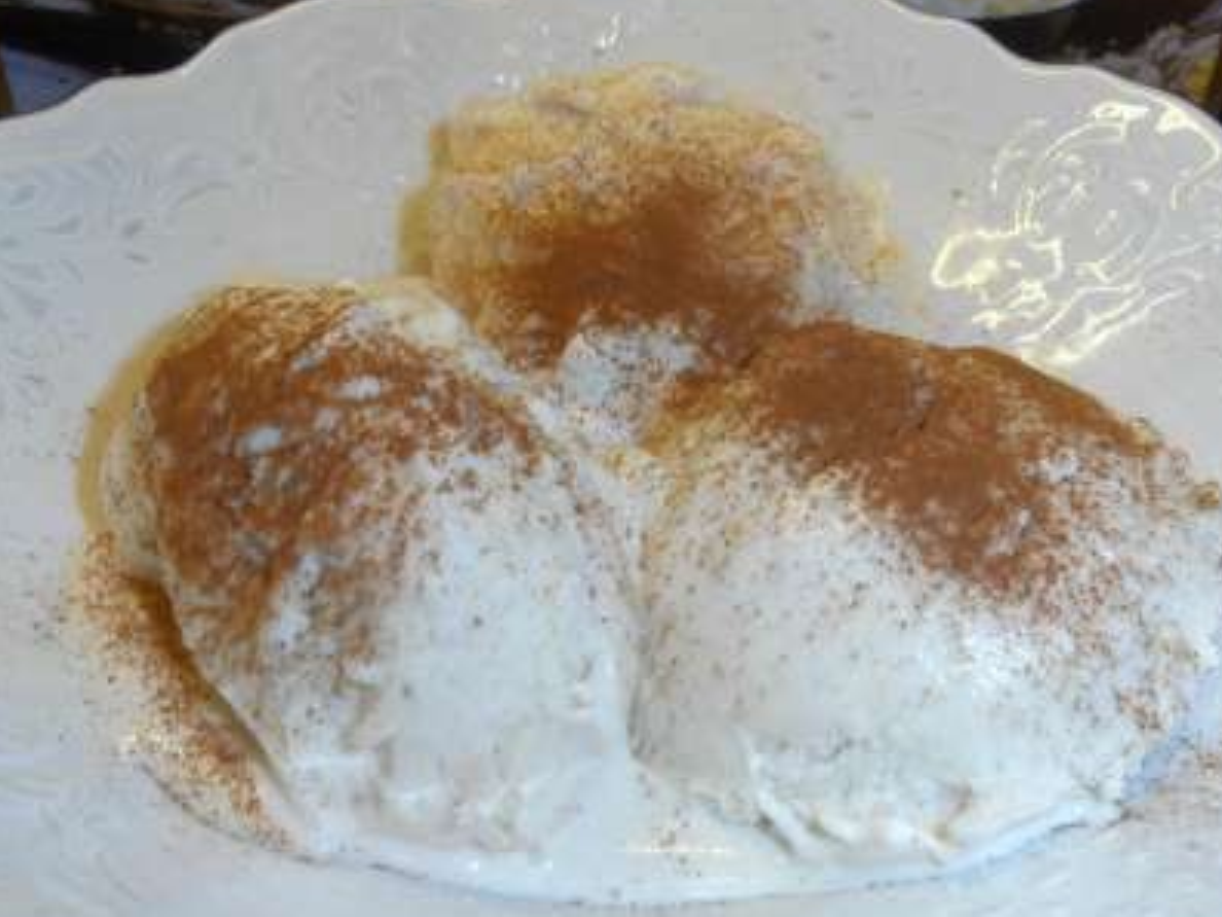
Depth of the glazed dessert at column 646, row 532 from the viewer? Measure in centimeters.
34.1 cm.
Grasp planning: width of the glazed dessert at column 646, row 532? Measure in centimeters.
16.0 cm.
